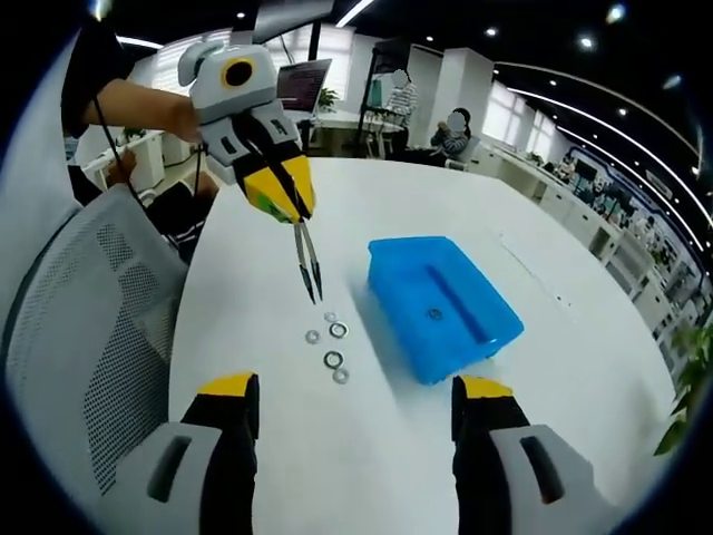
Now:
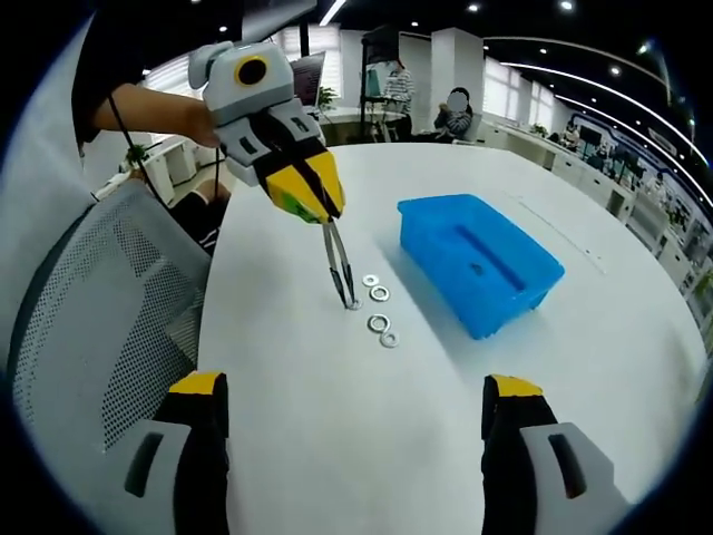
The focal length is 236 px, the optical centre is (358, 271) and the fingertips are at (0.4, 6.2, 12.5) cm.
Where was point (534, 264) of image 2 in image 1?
[494, 316]
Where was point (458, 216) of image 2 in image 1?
[429, 257]
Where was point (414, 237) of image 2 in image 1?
[381, 279]
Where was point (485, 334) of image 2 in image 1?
[433, 381]
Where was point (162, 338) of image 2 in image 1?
[139, 341]
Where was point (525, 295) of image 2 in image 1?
[480, 345]
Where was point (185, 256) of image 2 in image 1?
[163, 266]
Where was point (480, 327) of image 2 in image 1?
[429, 373]
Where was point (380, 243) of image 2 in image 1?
[349, 278]
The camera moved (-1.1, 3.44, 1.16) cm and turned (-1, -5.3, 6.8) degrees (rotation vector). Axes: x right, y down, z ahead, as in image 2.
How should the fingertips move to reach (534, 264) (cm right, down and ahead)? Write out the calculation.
Same point in image 1: (494, 316)
Lens distortion: too large to triangulate
Depth by eye ≈ 20.6 cm
Right of the camera ≈ 19.3 cm
Down from the camera ≈ -0.8 cm
Offset = (right, down, depth) - fingertips = (19.3, -0.8, 20.6) - (0.4, 6.2, 12.5) = (18.9, -7.0, 8.1) cm
Between the fingers? no
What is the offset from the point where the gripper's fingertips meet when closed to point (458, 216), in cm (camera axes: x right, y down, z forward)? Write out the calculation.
Same point in image 1: (429, 257)
Lens distortion: too large to triangulate
Depth by eye ≈ 29.6 cm
Right of the camera ≈ 13.7 cm
Down from the camera ≈ -7.5 cm
Offset = (right, down, depth) - fingertips = (13.7, -7.5, 29.6) - (0.4, 6.2, 12.5) = (13.3, -13.7, 17.1) cm
Between the fingers? no
